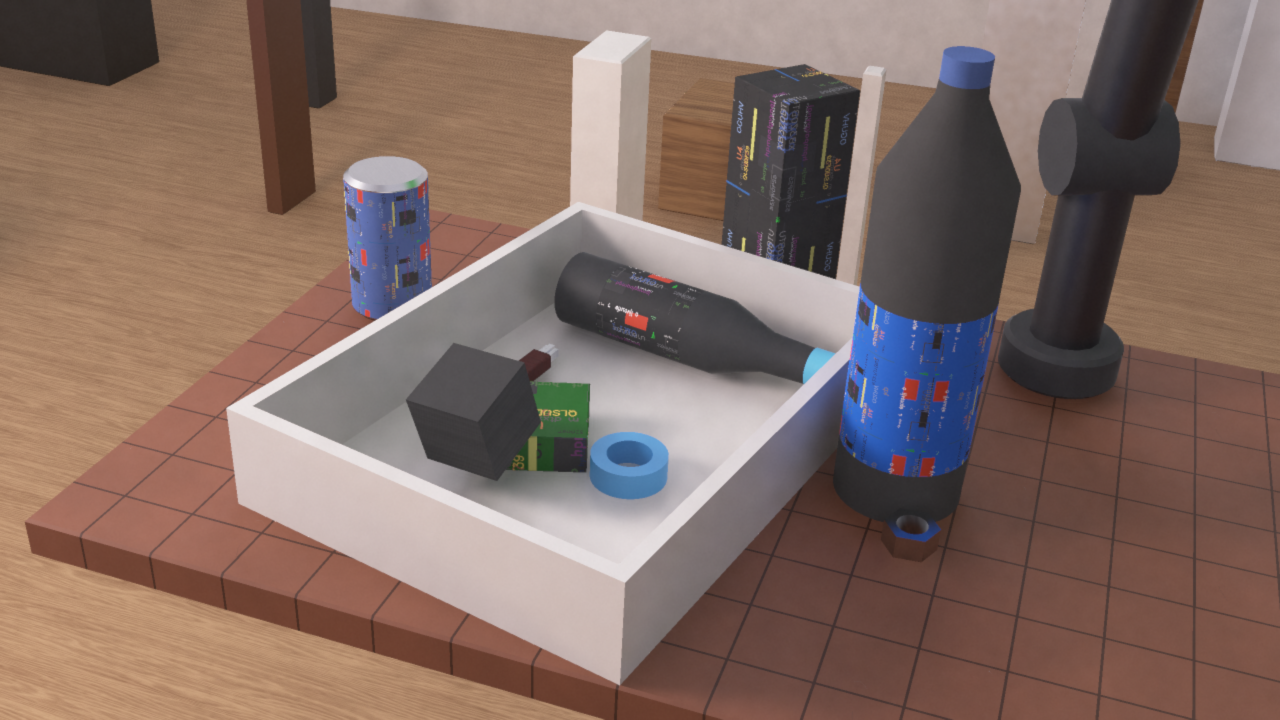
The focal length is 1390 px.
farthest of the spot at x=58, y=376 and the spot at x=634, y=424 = the spot at x=58, y=376
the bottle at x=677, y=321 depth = 1061 mm
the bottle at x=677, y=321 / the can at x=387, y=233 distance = 240 mm
